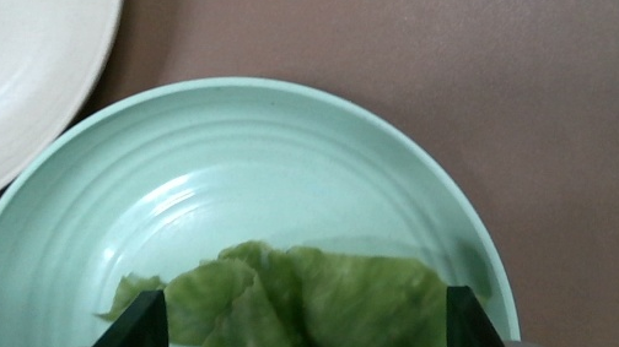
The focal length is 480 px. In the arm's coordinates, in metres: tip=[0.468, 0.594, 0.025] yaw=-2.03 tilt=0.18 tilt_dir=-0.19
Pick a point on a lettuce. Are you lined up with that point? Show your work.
Lettuce: at (311, 315)
Going straight down, the gripper lands at: (308, 294)
Offset right in the picture ≈ 0.001 m
Offset up in the picture ≈ -0.007 m
Picture right, in the arm's axes = (cos(yaw), sin(yaw)) = (cos(-2.03), sin(-2.03)) = (-0.443, -0.896)
Picture up, in the arm's axes = (-sin(yaw), cos(yaw)) = (0.896, -0.443)
Move = offset right × picture right + offset up × picture up = 0.001 × (-0.443, -0.896) + (-0.007) × (0.896, -0.443) = (-0.007, 0.002) m
Target = tip + move = (0.468, 0.594) + (-0.007, 0.002) = (0.461, 0.596) m
Distance to move = √((-0.007)² + 0.002²) = 0.007 m
Lined up (within 0.02 m)? 0.007 < 0.02, so yes
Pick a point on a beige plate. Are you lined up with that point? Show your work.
Beige plate: at (16, 9)
Going straight down, the gripper lands at: (308, 294)
Offset right in the picture ≈ -0.117 m
Offset up in the picture ≈ 0.107 m
Picture right, in the arm's axes = (cos(yaw), sin(yaw)) = (cos(-2.03), sin(-2.03)) = (-0.443, -0.896)
Picture up, in the arm's axes = (-sin(yaw), cos(yaw)) = (0.896, -0.443)
Move = offset right × picture right + offset up × picture up = -0.117 × (-0.443, -0.896) + 0.107 × (0.896, -0.443) = (0.148, 0.057) m
Target = tip + move = (0.468, 0.594) + (0.148, 0.057) = (0.616, 0.651) m
Distance to move = √(0.148² + 0.057²) = 0.159 m
Lined up (within 0.02 m)? 0.159 ≥ 0.02, so no
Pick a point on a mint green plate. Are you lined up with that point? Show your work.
Mint green plate: at (226, 180)
Going straight down, the gripper lands at: (308, 294)
Offset right in the picture ≈ -0.032 m
Offset up in the picture ≈ 0.039 m
Picture right, in the arm's axes = (cos(yaw), sin(yaw)) = (cos(-2.03), sin(-2.03)) = (-0.443, -0.896)
Picture up, in the arm's axes = (-sin(yaw), cos(yaw)) = (0.896, -0.443)
Move = offset right × picture right + offset up × picture up = -0.032 × (-0.443, -0.896) + 0.039 × (0.896, -0.443) = (0.049, 0.011) m
Target = tip + move = (0.468, 0.594) + (0.049, 0.011) = (0.517, 0.605) m
Distance to move = √(0.049² + 0.011²) = 0.050 m
Lined up (within 0.02 m)? 0.050 ≥ 0.02, so no
